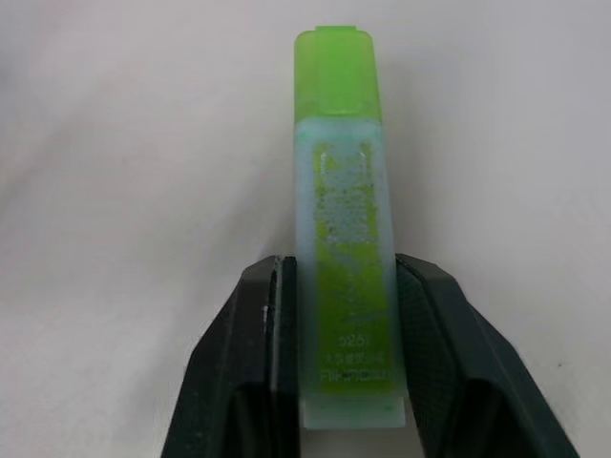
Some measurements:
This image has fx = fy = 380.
Operator: What's the distance to the highlighter @ (341,229) from the camera position? Roughly is fine.
Robot: Somewhere near 3 inches.
Operator: Looking at this photo, what's the depth of the spot at pixel (242,157)? Roughly is fine.
Robot: It's 5 inches away.
Operator: the depth at the spot at pixel (312,395)? Roughly is fine.
Robot: It's 3 inches away.
